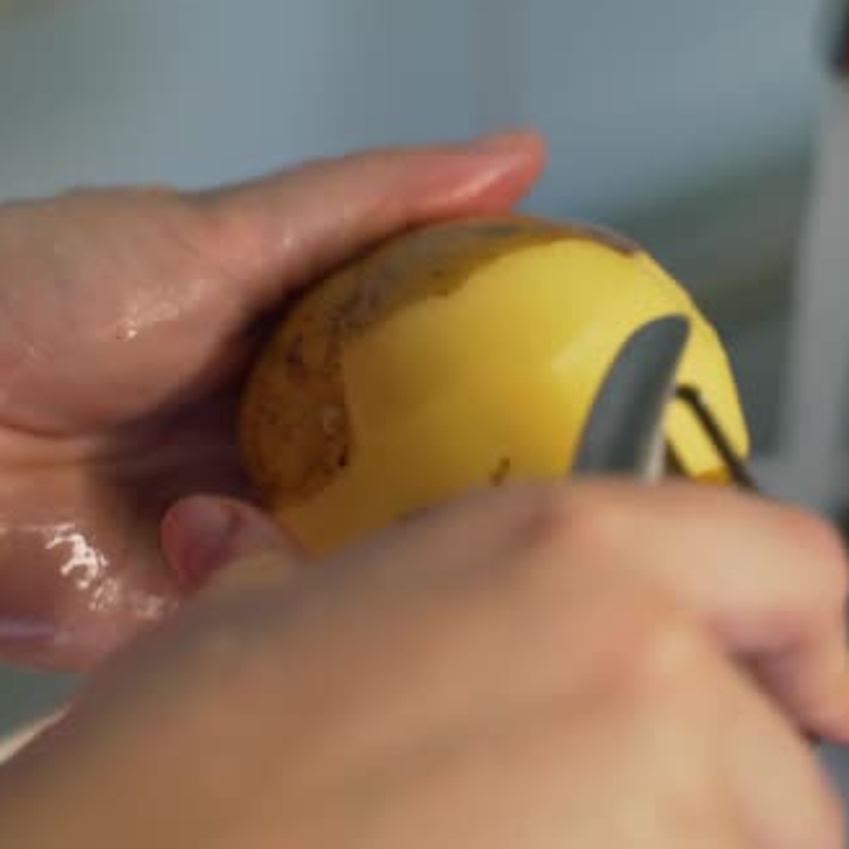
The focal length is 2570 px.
Operator: Looking at this photo, what's the depth of the yellow peeled potato near <456, 371>?
Robot: 44.1 centimetres
Operator: For point <47, 516> and point <291, 684>, which is farther from the camera?
Robot: Point <47, 516>
Operator: camera to point <350, 117> distance pls
Robot: 62.0 centimetres
Operator: Need depth of point <583, 516> from the camera.
Robot: 36.5 centimetres
